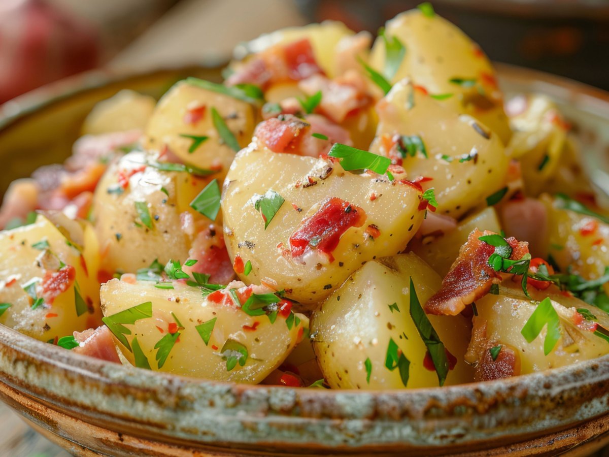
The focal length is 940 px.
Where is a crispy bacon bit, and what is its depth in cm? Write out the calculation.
Position in the image: (469, 275)
Endpoints: (432, 313), (509, 237)
Size in pixels = sqrt((509 - 432)^2 + (313 - 237)^2) = 108 px
Physical size ≈ 2.6 cm
Distance = focal length * physical size / size in pixels = 940 * 2.6 / 108 = 22.6 cm
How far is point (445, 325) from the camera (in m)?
0.229
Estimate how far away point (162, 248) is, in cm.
25.8
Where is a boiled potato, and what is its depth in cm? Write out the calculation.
Position in the image: (198, 332)
Endpoints: (104, 312), (291, 348)
Size in pixels = sqrt((291 - 104)^2 + (348 - 312)^2) = 190 px
Physical size ≈ 4.5 cm
Distance = focal length * physical size / size in pixels = 940 * 4.5 / 190 = 22.3 cm
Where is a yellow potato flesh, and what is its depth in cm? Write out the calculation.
Position in the image: (309, 200)
Endpoints: (223, 213), (417, 227)
Size in pixels = sqrt((417 - 223)^2 + (227 - 213)^2) = 195 px
Physical size ≈ 4.8 cm
Distance = focal length * physical size / size in pixels = 940 * 4.8 / 195 = 23.1 cm
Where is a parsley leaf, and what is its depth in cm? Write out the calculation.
Position in the image: (429, 337)
Endpoints: (411, 277), (445, 380)
Size in pixels = sqrt((445 - 411)^2 + (380 - 277)^2) = 108 px
Physical size ≈ 2.6 cm
Distance = focal length * physical size / size in pixels = 940 * 2.6 / 108 = 22.6 cm
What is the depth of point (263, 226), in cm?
23.3
